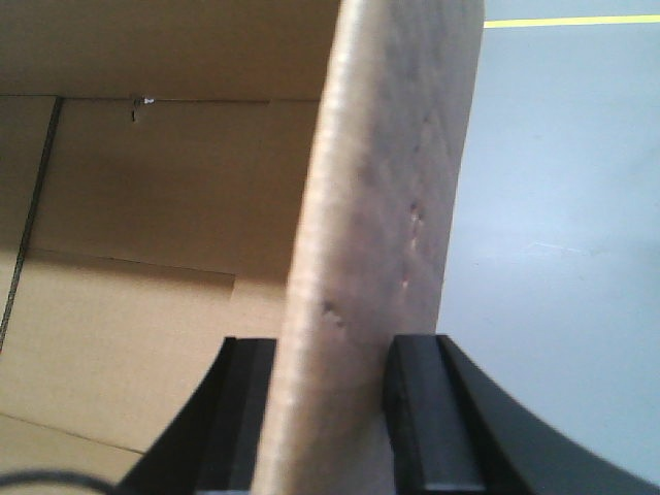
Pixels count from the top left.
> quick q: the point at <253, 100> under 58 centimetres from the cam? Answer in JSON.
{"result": true}
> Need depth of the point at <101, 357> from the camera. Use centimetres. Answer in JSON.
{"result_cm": 35.6}
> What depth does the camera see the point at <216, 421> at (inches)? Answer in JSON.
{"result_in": 3.2}
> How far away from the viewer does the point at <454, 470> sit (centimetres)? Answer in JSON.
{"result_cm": 7.1}
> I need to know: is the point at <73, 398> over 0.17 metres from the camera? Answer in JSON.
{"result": true}
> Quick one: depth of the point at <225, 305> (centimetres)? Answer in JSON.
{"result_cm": 33.8}
